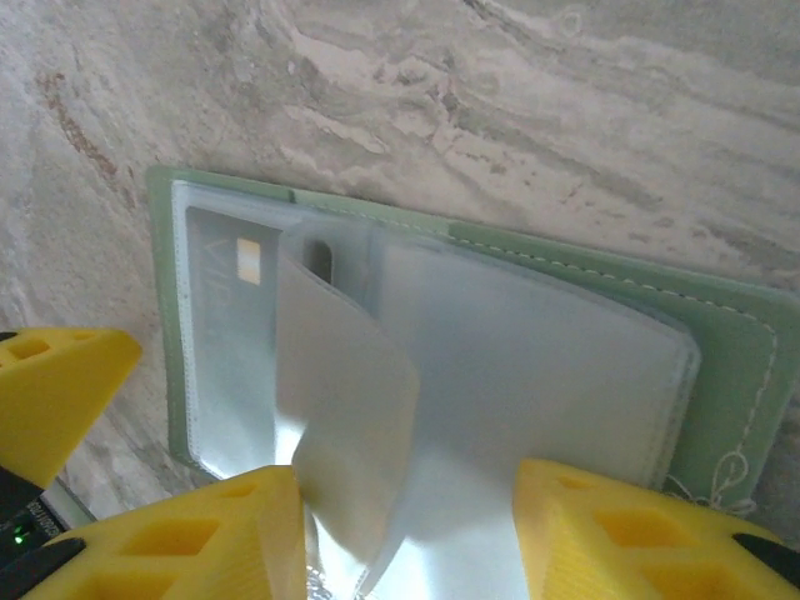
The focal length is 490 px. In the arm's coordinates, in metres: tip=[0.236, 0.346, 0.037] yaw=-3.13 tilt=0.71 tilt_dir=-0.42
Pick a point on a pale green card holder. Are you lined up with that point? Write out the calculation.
Pale green card holder: pixel (743, 325)
Going straight down, the gripper lands at: (450, 454)
Gap right in the picture ≈ 0.049 m
Gap up in the picture ≈ 0.034 m
Picture right, in the arm's axes = (cos(yaw), sin(yaw)) = (cos(-3.13), sin(-3.13)) = (-1.000, -0.012)
Picture up, in the arm's axes = (-sin(yaw), cos(yaw)) = (0.012, -1.000)
Move = gap right × picture right + gap up × picture up = 0.049 × (-1.000, -0.012) + 0.034 × (0.012, -1.000) = (-0.049, -0.035) m
Goal = tip + move = (0.236, 0.346) + (-0.049, -0.035) = (0.187, 0.311) m
Length of the move = √((-0.049)² + (-0.035)²) = 0.060 m
Lined up (within 0.02 m)? 0.060 ≥ 0.02, so no
